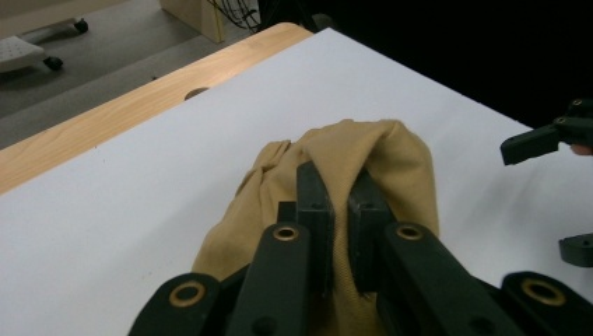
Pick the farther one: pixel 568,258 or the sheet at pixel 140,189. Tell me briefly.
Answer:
I think the sheet at pixel 140,189.
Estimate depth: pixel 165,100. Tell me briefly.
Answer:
About 0.426 metres from the camera.
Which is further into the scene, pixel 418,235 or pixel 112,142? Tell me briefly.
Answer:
Pixel 112,142.
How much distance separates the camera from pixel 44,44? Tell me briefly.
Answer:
The camera is 1.563 metres from pixel 44,44.
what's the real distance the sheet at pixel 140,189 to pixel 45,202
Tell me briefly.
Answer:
Looks like 0.090 metres.
